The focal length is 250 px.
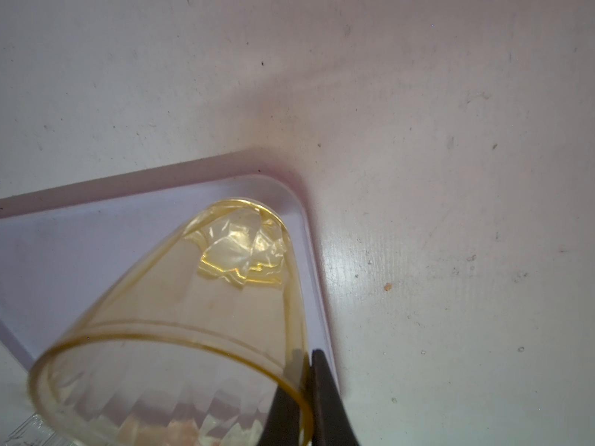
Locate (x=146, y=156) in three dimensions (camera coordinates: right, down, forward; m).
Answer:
(-0.111, -0.046, 0.187)

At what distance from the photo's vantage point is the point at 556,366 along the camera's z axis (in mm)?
210

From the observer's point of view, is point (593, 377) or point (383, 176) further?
point (593, 377)

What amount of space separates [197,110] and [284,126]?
59mm

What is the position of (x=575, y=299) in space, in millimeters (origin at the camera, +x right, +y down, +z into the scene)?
(208, 53, 183)

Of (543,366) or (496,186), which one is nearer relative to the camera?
(496,186)

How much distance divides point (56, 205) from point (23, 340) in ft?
0.691

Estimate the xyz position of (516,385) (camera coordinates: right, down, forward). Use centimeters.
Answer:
(20.1, 13.9, 22.5)

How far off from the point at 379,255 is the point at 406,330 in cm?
7.7

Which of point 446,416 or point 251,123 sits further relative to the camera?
point 446,416

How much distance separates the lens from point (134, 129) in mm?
180

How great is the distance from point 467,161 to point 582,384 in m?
0.227

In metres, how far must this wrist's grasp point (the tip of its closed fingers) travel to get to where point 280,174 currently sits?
0.117

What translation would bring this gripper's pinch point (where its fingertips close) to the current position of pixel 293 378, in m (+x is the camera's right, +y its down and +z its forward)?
(-0.002, -0.005, -0.017)

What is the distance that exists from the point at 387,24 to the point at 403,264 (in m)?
0.147

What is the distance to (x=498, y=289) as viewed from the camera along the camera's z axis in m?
0.189

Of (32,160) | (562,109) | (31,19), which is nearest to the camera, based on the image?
(562,109)

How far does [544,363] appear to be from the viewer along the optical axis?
0.692ft

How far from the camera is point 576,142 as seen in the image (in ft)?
0.470

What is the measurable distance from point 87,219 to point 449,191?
285mm

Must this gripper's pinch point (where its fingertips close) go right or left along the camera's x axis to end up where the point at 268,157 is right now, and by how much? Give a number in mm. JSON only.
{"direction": "left", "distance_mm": 21}

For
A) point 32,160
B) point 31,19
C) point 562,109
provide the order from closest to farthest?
point 562,109
point 31,19
point 32,160

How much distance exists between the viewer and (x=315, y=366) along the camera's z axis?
8.2 centimetres

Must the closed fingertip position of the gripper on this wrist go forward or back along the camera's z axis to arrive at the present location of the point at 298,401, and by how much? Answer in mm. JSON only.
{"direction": "back", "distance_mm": 24}

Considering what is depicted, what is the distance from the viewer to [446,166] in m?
0.159

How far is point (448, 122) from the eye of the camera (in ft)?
0.489

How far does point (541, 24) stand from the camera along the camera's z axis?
0.412ft
